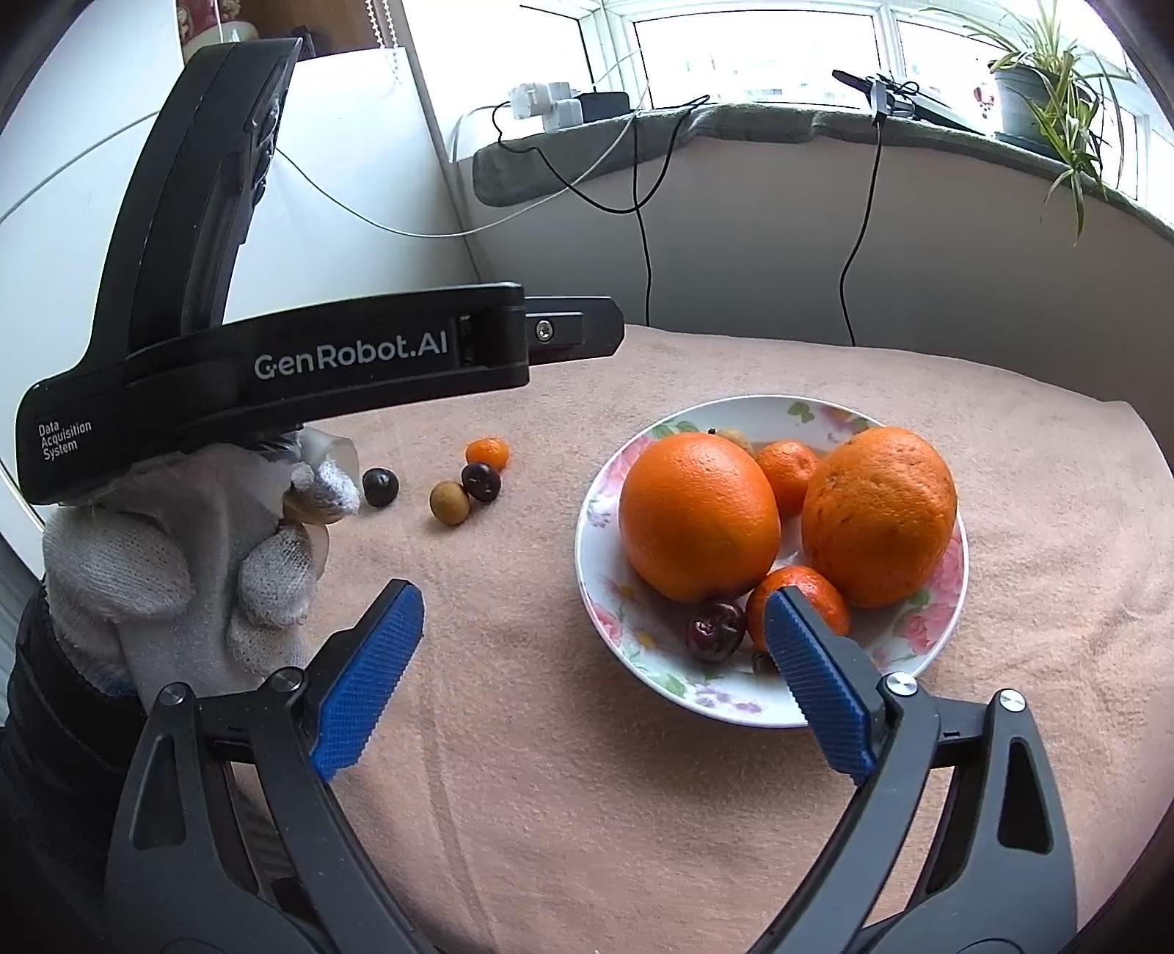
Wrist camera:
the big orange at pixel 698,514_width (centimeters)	6.1
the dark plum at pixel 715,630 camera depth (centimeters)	14.5
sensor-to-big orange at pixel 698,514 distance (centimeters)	15.3
